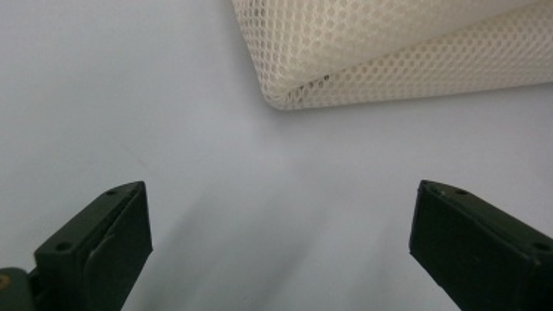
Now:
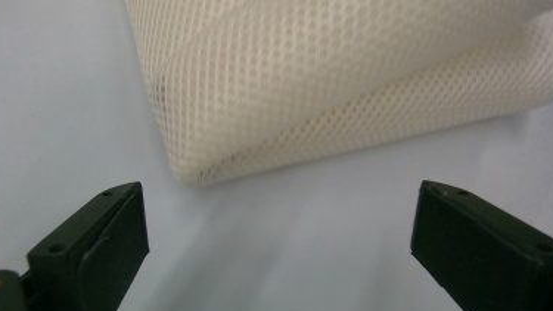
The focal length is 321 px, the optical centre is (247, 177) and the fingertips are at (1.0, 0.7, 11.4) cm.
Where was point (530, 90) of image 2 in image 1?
out of view
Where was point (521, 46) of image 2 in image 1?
out of view
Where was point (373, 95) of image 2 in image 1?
[453, 36]
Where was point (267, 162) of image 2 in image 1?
[353, 95]
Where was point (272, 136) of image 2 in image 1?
[361, 64]
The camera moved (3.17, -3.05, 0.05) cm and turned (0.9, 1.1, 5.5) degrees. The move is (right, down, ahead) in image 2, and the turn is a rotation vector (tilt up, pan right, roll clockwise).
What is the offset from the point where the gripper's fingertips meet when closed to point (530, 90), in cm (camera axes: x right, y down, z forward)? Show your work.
In image 1: out of view, so can't triangulate
Depth by eye ≈ 16.9 cm
Right of the camera = (x - centre x) * depth / focal length = (530 - 247) * 16.9 / 321 = 14.9 cm
Down from the camera = (y - centre y) * depth / focal length = (90 - 177) * 16.9 / 321 = -4.6 cm
Offset = (right, down, depth) - fingertips = (14.9, -4.6, 16.9) - (1.0, 0.7, 11.4) = (13.9, -5.3, 5.5) cm
If I closed now, would that point be between the fingertips? no
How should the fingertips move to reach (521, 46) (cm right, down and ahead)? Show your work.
In image 1: out of view, so can't triangulate
Depth by eye ≈ 15.8 cm
Right of the camera = (x - centre x) * depth / focal length = (521 - 247) * 15.8 / 321 = 13.5 cm
Down from the camera = (y - centre y) * depth / focal length = (46 - 177) * 15.8 / 321 = -6.4 cm
Offset = (right, down, depth) - fingertips = (13.5, -6.4, 15.8) - (1.0, 0.7, 11.4) = (12.5, -7.1, 4.4) cm
If I closed now, would that point be between the fingertips? no
